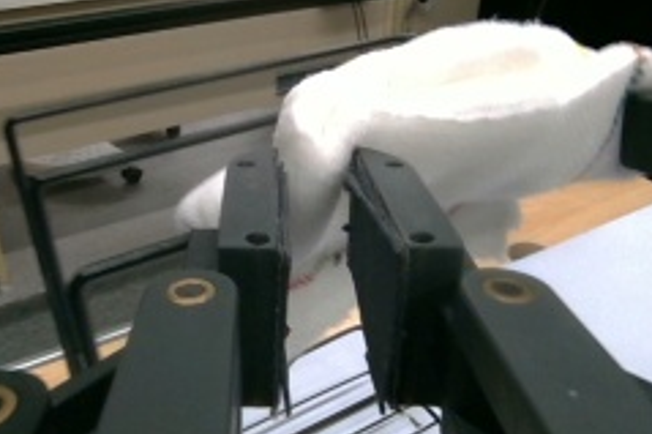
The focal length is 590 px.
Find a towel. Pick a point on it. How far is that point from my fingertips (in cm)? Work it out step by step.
Where the fingertips would meet: at (304, 203), depth ≈ 11.4 cm
Towel: at (489, 102), depth ≈ 12.3 cm
Forward = object depth − fingertip depth = 12.3 − 11.4 = 0.9 cm
Right of the fingertips ≈ 3.9 cm
Down from the fingertips ≈ -2.0 cm
Distance = √(forward² + right² + down²) = √(0.9² + 3.9² + (-2.0)²) = 4.5 cm
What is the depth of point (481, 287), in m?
0.072
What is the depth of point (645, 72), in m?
0.154
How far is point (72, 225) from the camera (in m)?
1.693
